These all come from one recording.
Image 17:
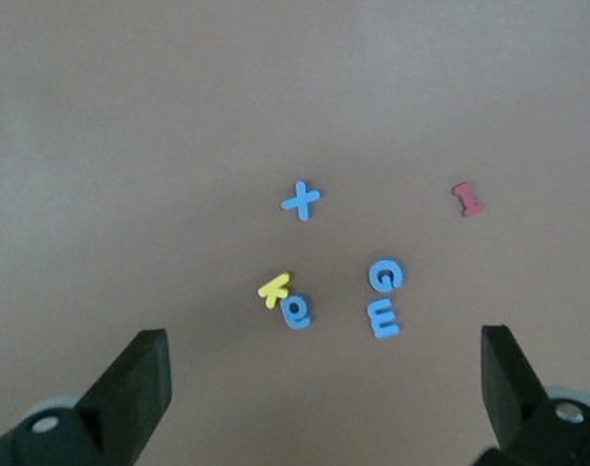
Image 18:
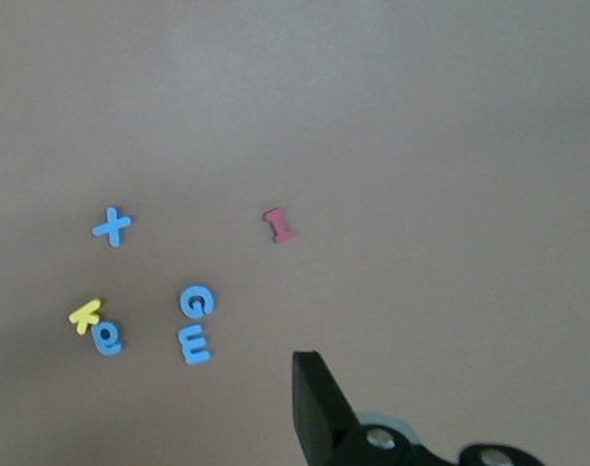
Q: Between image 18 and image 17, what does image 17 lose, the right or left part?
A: right
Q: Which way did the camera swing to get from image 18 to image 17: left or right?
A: left
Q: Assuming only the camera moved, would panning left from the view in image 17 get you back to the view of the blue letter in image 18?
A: no
